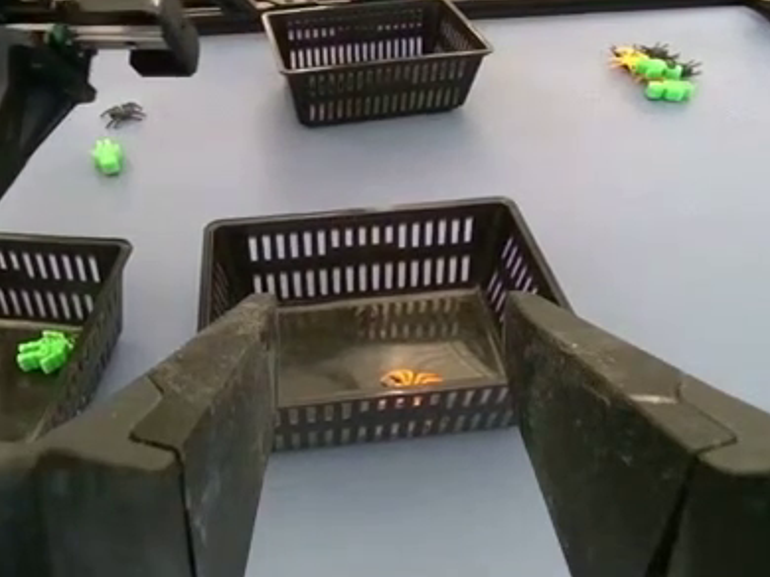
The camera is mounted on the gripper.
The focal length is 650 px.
How far is the spider at column 119, row 113 from the end effector fingertips? (in mm) Use a full sentence.
Answer: Right now, the spider at column 119, row 113 is 443 millimetres from the gripper tips.
how much do we shift the wrist sideways to center the fingers on the dark slotted basket at column 417, row 72
(in mm) Use a full sentence.
Answer: Measured sideways from the fingers, the position of the dark slotted basket at column 417, row 72 is 51 millimetres right.
How far forward must the end effector still travel before its fingertips come level with the dark slotted basket at column 417, row 72? (in mm) Use a full sentence.
Answer: Projected onto the approach axis, the distance from the fingertips to the dark slotted basket at column 417, row 72 comes to 372 millimetres.
